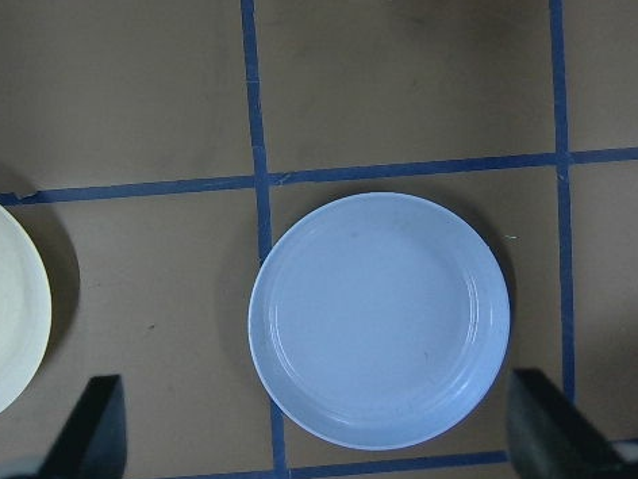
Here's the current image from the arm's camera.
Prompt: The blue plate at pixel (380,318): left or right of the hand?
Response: Right.

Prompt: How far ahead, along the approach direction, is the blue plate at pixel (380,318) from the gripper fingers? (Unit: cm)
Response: 33 cm.

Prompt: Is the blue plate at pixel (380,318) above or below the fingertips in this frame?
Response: Above.

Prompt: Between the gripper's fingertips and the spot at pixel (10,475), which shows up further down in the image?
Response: The spot at pixel (10,475).

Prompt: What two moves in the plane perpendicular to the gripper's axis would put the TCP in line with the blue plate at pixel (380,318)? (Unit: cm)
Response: 8 cm to the right, 11 cm down.

